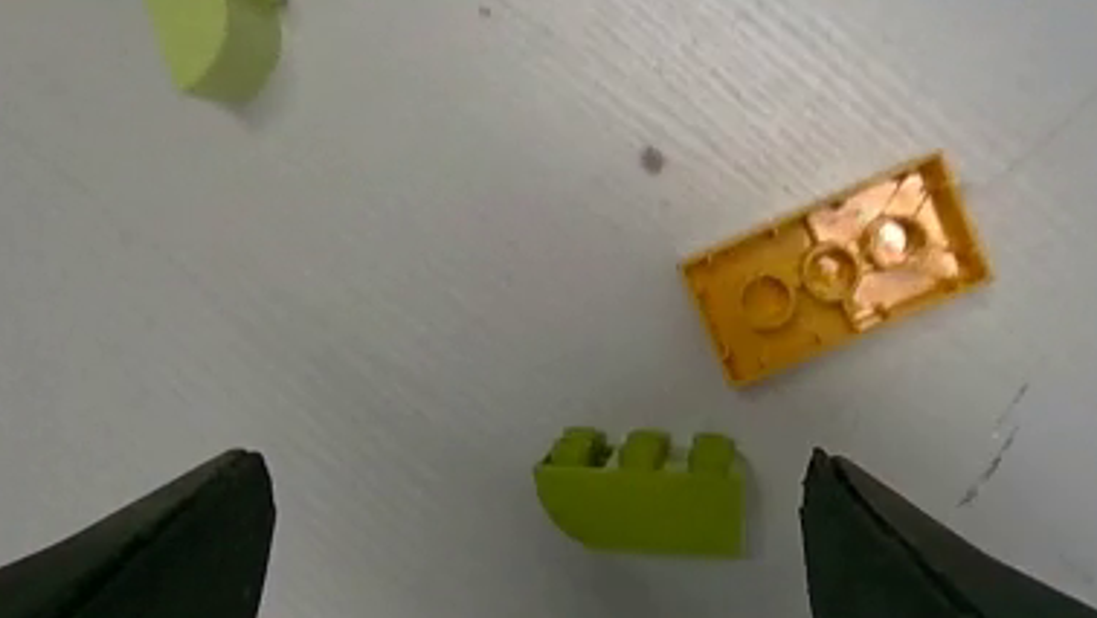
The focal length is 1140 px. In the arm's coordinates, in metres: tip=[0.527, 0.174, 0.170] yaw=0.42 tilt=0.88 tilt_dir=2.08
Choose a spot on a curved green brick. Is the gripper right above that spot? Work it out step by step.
Curved green brick: pixel (619, 500)
Going straight down, the gripper lands at: (618, 413)
Gap right in the picture ≈ 0.003 m
Gap up in the picture ≈ -0.018 m
Picture right, in the arm's axes = (cos(yaw), sin(yaw)) = (cos(0.42), sin(0.42)) = (0.913, 0.408)
Picture up, in the arm's axes = (-sin(yaw), cos(yaw)) = (-0.408, 0.913)
Move = gap right × picture right + gap up × picture up = 0.003 × (0.913, 0.408) + (-0.018) × (-0.408, 0.913) = (0.010, -0.015) m
Goal = tip + move = (0.527, 0.174) + (0.010, -0.015) = (0.537, 0.159) m
Length of the move = √(0.010² + (-0.015)²) = 0.018 m
Lined up (within 0.02 m)? 0.018 < 0.02, so yes
